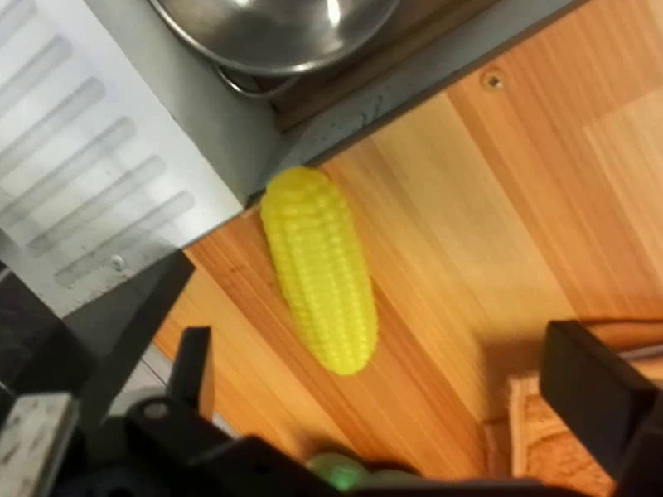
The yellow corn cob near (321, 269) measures 3 centimeters across.
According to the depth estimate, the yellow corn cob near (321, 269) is 22 centimeters from the camera.
